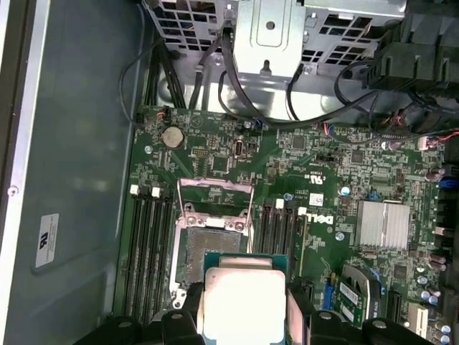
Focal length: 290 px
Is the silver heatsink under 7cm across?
yes
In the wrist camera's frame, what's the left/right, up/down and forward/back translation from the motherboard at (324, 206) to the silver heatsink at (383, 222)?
right 5.2cm, then down 1.4cm, then back 1.2cm
